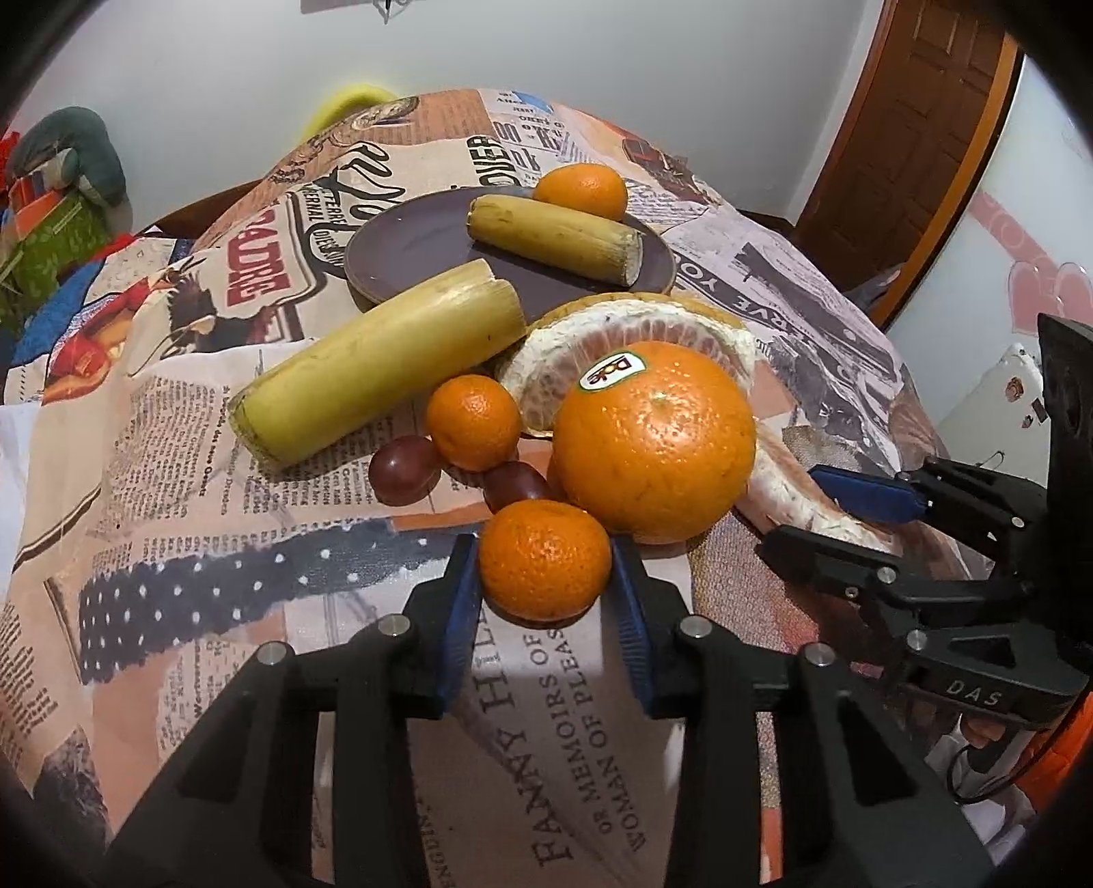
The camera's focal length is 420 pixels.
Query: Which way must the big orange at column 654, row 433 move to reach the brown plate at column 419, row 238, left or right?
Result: left
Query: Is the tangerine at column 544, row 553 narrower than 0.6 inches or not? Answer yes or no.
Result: no
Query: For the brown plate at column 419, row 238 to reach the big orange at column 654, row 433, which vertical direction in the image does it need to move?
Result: down
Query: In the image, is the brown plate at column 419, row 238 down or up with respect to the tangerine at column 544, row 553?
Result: up
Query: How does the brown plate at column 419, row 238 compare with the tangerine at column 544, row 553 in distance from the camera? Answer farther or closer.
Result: farther
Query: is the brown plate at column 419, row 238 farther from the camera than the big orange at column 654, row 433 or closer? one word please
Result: farther
